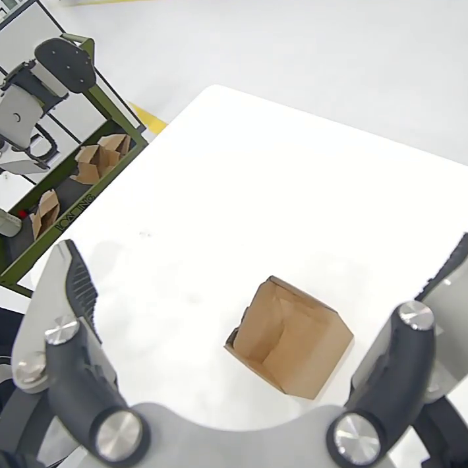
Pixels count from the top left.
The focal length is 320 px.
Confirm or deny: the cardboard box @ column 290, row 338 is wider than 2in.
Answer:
yes
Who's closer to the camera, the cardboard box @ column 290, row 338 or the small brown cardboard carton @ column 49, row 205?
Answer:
the cardboard box
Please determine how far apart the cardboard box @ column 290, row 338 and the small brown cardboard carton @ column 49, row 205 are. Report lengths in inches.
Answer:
43.8in
